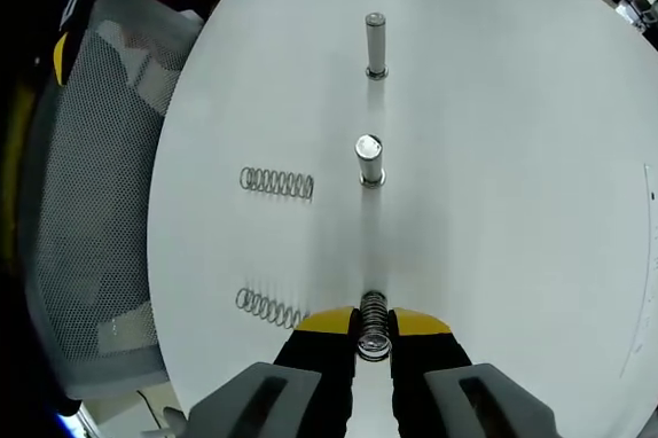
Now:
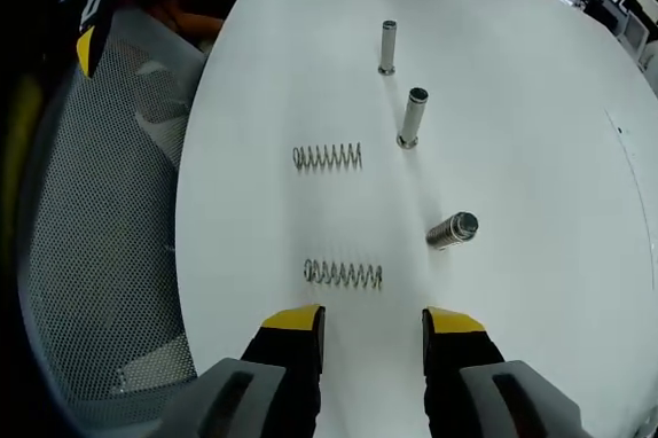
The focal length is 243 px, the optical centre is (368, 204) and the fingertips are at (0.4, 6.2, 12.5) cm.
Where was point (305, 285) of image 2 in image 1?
[240, 310]
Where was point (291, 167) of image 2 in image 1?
[242, 189]
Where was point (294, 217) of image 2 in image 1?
[237, 243]
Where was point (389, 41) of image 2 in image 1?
[377, 42]
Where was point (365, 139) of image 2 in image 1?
[323, 167]
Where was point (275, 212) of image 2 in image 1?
[222, 234]
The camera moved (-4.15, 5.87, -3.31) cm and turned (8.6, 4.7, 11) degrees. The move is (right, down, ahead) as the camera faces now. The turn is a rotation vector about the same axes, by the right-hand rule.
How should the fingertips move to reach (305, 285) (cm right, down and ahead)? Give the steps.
Same point in image 1: (240, 310)
Lens distortion: too large to triangulate
Estimated depth: about 16.1 cm
Right of the camera: about -4.5 cm
Down from the camera: about 5.7 cm
From the fingertips = (right, down, depth) - fingertips = (-4.5, 5.7, 16.1) - (0.4, 6.2, 12.5) = (-4.9, -0.5, 3.6) cm
Would the fingertips close on that exact spot? no
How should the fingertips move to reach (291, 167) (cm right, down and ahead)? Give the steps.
Same point in image 1: (242, 189)
Lens distortion: small
Without the rotation = (242, 189) rotated by (-8.6, -4.7, -11) degrees = (217, 253)
Parallax in y = 253 - 167 = 86 px
Pixels from centre = 253 - 204 = 49 px
Depth = (focal length * move down - pixels from centre * move ahead) / parallax = (243 * 5.87 - 49 * (-3.31)) / 86 = (1426.41 - (-162.19)) / 86 = 1588.6 / 86 = 18.5 cm
Right of the camera: about -6.1 cm
Down from the camera: about -2.9 cm
From the fingertips = (right, down, depth) - fingertips = (-6.1, -2.9, 18.5) - (0.4, 6.2, 12.5) = (-6.5, -9.1, 6.0) cm
Would the fingertips close on that exact spot? no
